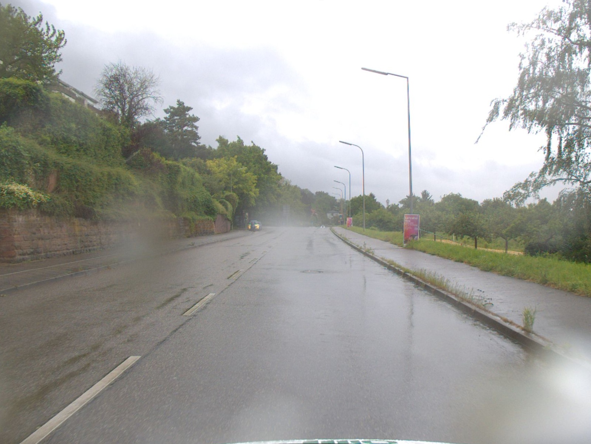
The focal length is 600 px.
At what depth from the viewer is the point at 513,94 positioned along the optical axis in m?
24.0

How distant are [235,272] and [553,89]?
47.1ft

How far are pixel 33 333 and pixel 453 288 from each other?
25.4ft

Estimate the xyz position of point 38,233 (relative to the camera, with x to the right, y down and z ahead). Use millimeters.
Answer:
(-9003, 391, 21314)

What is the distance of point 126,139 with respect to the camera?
35.9 metres

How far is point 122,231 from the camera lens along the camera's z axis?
30753 millimetres

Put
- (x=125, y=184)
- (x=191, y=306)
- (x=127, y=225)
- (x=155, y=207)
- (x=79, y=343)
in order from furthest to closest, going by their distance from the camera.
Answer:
(x=155, y=207)
(x=125, y=184)
(x=127, y=225)
(x=191, y=306)
(x=79, y=343)

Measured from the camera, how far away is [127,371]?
6.19m

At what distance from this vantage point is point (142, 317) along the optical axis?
9737mm

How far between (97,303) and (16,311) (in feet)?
4.51

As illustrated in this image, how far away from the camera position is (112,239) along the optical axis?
95.2ft

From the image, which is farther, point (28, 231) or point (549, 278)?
point (28, 231)

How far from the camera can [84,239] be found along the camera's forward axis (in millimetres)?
25360

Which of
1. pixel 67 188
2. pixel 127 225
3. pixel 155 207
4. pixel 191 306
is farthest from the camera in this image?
pixel 155 207

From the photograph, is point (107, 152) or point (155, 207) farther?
point (155, 207)

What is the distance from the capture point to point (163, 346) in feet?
24.5

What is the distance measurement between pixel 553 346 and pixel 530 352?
0.36m

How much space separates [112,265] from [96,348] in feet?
41.2

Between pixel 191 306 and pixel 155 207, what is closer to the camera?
pixel 191 306

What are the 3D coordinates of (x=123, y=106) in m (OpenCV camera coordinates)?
(-10.92, -6.96, 38.24)

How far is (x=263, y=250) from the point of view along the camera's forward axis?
31150 mm

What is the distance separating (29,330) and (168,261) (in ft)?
48.0

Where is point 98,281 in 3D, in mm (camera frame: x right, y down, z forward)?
(-5006, 1444, 15426)
